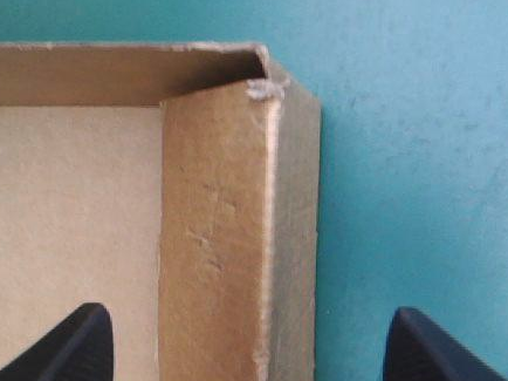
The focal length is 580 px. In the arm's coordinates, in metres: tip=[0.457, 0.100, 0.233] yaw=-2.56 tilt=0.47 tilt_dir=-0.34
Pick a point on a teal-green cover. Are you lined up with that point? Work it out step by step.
Teal-green cover: pixel (454, 116)
Going straight down, the gripper lands at: (339, 269)
Error right in the image ≈ 0.048 m
Error up in the image ≈ 0.068 m
Image right, in the arm's axes = (cos(yaw), sin(yaw)) = (cos(-2.56), sin(-2.56)) = (-0.836, -0.549)
Image up, in the arm's axes = (-sin(yaw), cos(yaw)) = (0.549, -0.836)
Move = error right * image right + error up * image up = 0.048 * (-0.836, -0.549) + 0.068 * (0.549, -0.836) = (-0.003, -0.083) m
New position = tip + move = (0.457, 0.100) + (-0.003, -0.083) = (0.454, 0.017) m
Distance to move = sqrt((-0.003)^2 + (-0.083)^2) = 0.083 m
Lined up (within 0.02 m)? 0.083 >= 0.02, so no
